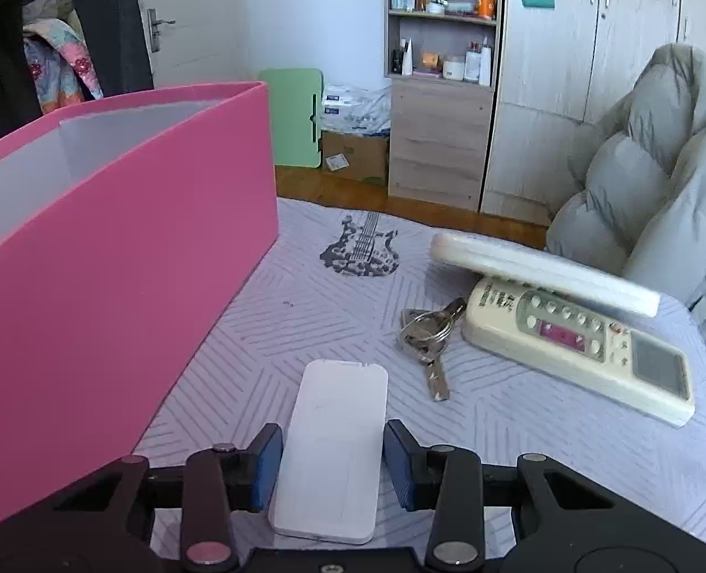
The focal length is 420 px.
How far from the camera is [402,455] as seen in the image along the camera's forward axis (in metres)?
0.107

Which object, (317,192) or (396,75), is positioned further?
(317,192)

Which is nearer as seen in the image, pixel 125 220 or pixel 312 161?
pixel 125 220

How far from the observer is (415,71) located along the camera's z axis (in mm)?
1748

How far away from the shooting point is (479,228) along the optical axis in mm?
1838

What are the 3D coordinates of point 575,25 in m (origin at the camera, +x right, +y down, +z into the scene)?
(0.900, -1.091, 1.273)

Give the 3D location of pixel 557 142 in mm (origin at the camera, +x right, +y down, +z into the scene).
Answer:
(893, -653, 1602)

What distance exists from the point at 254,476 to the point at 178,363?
110mm

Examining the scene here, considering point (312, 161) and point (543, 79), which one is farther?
point (312, 161)

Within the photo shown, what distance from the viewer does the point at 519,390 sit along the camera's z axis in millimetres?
185

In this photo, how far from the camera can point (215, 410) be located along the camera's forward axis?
0.568 ft

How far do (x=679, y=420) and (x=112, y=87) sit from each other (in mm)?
1096

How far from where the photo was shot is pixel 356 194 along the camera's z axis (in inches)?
81.45

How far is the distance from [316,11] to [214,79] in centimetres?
64.4

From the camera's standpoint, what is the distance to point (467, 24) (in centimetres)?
159.4

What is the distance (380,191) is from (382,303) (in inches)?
76.28

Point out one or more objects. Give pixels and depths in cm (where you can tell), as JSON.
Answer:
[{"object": "box", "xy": [113, 264], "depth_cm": 13.0}, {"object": "grey puffer jacket", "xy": [674, 186], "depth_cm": 50.0}, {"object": "flat white remote", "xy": [337, 443], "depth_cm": 14.0}, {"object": "cream air-conditioner remote", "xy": [578, 348], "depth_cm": 18.8}, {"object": "grey patterned tablecloth", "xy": [562, 455]}]

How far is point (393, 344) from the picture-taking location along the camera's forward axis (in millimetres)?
209
